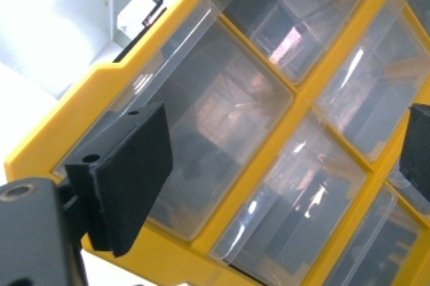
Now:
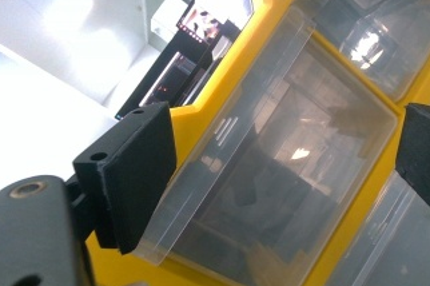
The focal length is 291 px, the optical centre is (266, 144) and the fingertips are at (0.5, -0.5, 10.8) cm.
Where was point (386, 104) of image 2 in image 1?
[286, 85]
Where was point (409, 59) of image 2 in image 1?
[312, 51]
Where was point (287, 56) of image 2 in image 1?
[196, 32]
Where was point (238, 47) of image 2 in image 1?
[159, 22]
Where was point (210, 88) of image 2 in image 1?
[133, 51]
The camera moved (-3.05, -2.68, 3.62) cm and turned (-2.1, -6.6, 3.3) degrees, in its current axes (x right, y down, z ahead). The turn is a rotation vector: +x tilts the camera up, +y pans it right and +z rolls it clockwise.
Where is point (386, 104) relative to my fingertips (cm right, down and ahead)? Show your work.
In image 1: (286, 85)
Lens distortion: small
Corrected for the turn = (286, 85) rotated by (2.1, 6.6, -3.3) degrees = (317, 71)
Parallax in x = 317 - 386 = -69 px
Pixels from centre = 317 - 266 = 51 px
Depth = (focal length * move right - pixels from centre * move ahead) / parallax = (291 * (-3.05) - 51 * 3.62) / (-69) = (-887.55 - 184.62) / (-69) = -1072.17 / (-69) = 15.5 cm
Right of the camera = (x - centre x) * depth / focal length = (386 - 266) * 15.5 / 291 = 6.4 cm
Down from the camera = (y - centre y) * depth / focal length = (104 - 144) * 15.5 / 291 = -2.1 cm
Offset = (right, down, depth) - fingertips = (6.4, -2.1, 15.5) - (0.5, -0.5, 10.8) = (5.9, -1.6, 4.7) cm
Between the fingers? no
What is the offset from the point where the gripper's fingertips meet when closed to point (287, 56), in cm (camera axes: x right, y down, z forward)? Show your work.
In image 1: (196, 32)
Lens distortion: small
Corrected for the turn = (196, 32) rotated by (2.1, 6.6, -3.3) degrees = (223, 25)
Parallax in x = 223 - 287 = -64 px
Pixels from centre = 223 - 266 = -43 px
Depth = (focal length * move right - pixels from centre * move ahead) / parallax = (291 * (-3.05) - (-43) * 3.62) / (-64) = (-887.55 - (-155.66)) / (-64) = -731.89 / (-64) = 11.4 cm
Right of the camera = (x - centre x) * depth / focal length = (287 - 266) * 11.4 / 291 = 0.8 cm
Down from the camera = (y - centre y) * depth / focal length = (56 - 144) * 11.4 / 291 = -3.4 cm
Offset = (right, down, depth) - fingertips = (0.8, -3.4, 11.4) - (0.5, -0.5, 10.8) = (0.3, -2.9, 0.6) cm
Between the fingers? no
